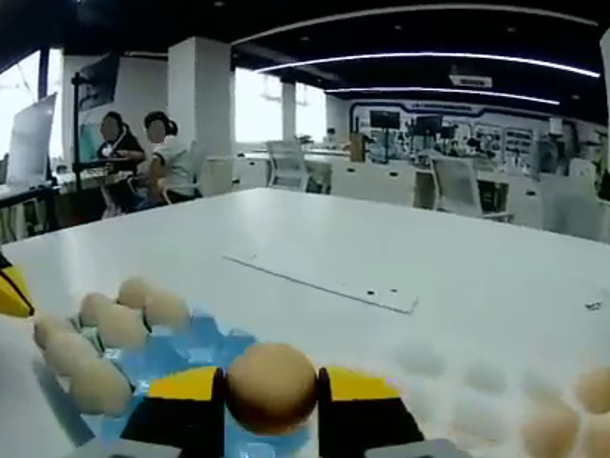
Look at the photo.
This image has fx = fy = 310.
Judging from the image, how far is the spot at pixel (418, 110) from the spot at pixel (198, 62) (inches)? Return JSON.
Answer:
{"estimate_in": 166.2}
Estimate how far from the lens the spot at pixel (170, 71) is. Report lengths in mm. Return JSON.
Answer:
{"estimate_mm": 3975}
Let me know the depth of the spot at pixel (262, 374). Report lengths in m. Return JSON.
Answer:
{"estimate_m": 0.098}
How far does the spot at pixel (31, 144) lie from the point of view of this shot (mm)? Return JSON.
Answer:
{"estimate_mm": 586}
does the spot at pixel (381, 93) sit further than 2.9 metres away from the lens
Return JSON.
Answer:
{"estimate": true}
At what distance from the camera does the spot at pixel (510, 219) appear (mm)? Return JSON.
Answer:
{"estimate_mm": 1789}
